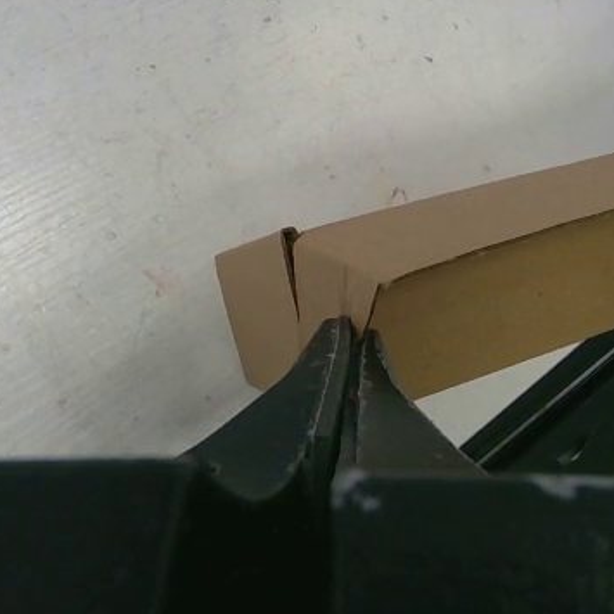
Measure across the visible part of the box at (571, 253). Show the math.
Real span ~ 5.1 cm
Endpoints: (552, 170), (591, 335)
Span in pixels = sqrt((591 - 552)**2 + (335 - 170)**2) = 170 px
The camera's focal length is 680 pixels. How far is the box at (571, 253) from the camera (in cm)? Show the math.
Depth = focal length * real span / span in pixels = 680 * 5.1 / 170 = 20.4 cm
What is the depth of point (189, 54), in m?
0.252
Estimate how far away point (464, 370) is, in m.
0.191
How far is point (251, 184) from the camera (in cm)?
25.9
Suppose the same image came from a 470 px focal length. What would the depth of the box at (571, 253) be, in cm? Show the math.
Depth = focal length * real span / span in pixels = 470 * 5.1 / 170 = 14.1 cm
